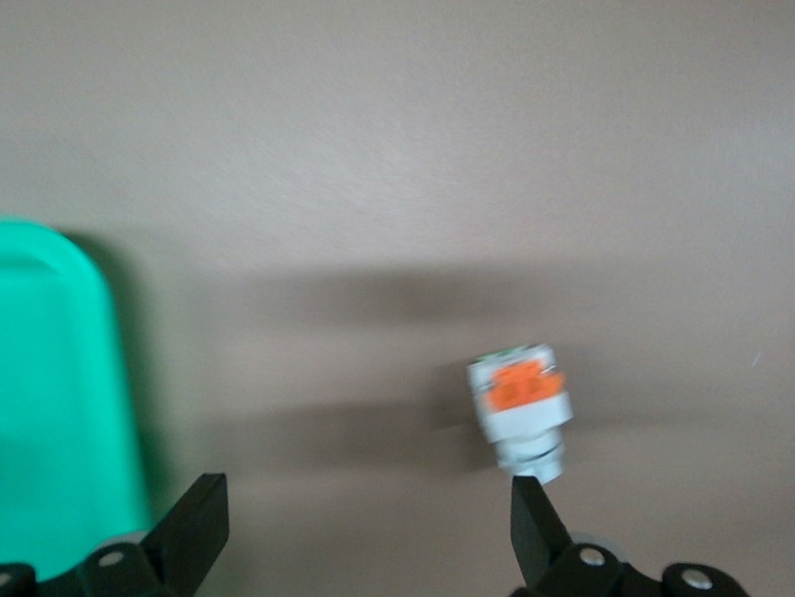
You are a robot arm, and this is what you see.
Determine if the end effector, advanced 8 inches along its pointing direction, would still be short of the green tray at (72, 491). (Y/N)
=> N.
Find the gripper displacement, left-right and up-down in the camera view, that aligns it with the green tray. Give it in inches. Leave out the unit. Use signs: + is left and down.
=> [6.4, 1.8]
